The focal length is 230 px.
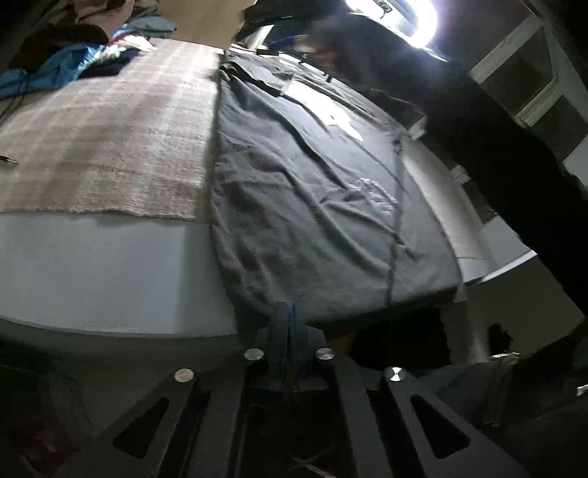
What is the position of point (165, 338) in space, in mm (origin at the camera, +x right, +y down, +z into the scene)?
(-78, 55, 114)

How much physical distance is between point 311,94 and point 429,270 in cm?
43.6

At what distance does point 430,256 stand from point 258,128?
13.19 inches

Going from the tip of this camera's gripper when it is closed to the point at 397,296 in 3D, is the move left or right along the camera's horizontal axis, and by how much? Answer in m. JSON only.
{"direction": "right", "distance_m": 0.124}

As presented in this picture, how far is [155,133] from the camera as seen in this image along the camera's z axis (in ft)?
0.594

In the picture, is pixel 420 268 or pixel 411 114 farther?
pixel 411 114

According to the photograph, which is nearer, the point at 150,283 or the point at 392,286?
the point at 150,283

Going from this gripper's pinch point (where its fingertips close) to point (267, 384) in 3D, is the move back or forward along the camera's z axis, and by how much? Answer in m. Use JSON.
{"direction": "back", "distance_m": 0.061}

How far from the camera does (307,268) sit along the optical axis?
0.636 ft

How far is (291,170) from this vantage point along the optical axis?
9.68 inches

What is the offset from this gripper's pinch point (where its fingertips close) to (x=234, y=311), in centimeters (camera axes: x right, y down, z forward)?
(-3.9, 0.8, 1.6)

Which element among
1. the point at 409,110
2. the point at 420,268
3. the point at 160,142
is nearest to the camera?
the point at 160,142

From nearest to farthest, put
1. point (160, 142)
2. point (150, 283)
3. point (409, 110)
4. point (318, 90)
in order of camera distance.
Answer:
point (150, 283), point (160, 142), point (318, 90), point (409, 110)

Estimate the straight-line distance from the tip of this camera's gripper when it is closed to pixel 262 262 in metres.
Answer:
0.055

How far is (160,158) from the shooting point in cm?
17.2

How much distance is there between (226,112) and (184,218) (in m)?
0.181

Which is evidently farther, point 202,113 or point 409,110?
point 409,110

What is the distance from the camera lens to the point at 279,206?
21.0 cm

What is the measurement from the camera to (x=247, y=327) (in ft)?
0.478

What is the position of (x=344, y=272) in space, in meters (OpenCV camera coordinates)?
(0.050, 0.023, 0.215)

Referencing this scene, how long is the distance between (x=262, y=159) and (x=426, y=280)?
0.282m

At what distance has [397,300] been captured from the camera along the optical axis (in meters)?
0.242

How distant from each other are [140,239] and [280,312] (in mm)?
110

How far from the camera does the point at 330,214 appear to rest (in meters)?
0.245

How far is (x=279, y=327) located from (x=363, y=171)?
1.029 ft

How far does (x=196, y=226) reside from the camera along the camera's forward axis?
162mm

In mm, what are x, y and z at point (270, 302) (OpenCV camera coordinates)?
(-16, 39, 161)
